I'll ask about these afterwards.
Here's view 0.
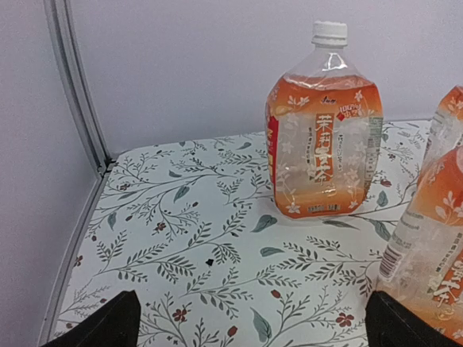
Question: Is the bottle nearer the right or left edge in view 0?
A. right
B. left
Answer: A

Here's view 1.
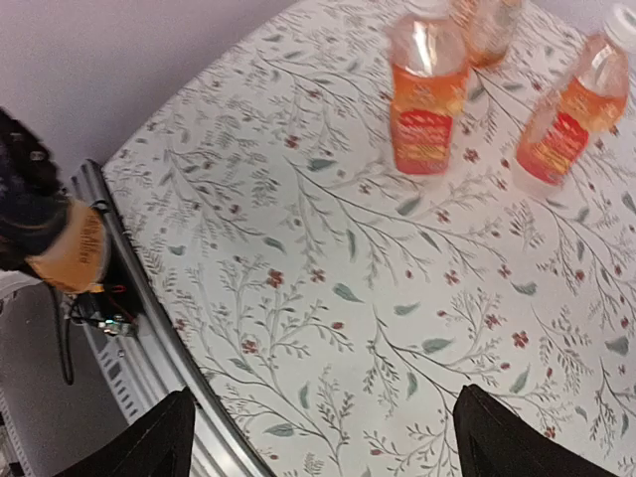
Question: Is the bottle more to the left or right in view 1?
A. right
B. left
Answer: A

